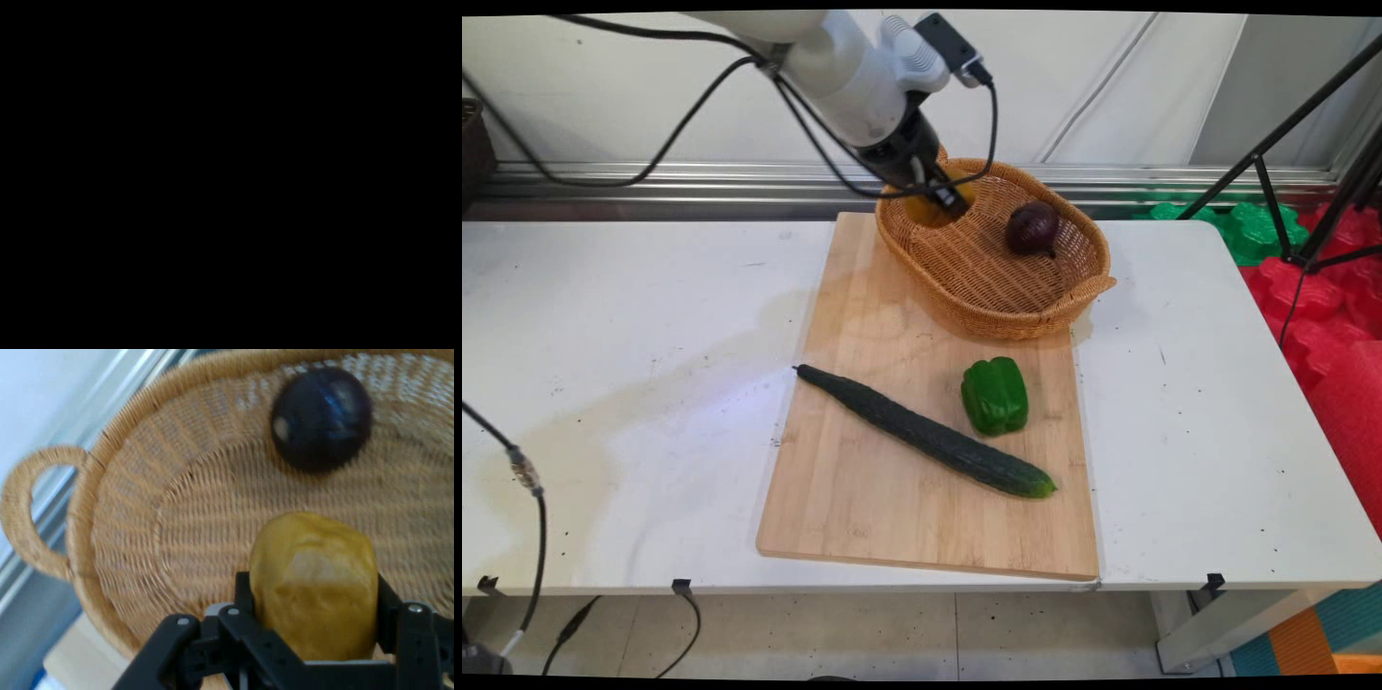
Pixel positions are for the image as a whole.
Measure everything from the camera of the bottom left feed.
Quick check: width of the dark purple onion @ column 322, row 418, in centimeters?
8 cm.
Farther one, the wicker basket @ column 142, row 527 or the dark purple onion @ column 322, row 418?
The wicker basket.
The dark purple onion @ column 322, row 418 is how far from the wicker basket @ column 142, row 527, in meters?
0.18 m.
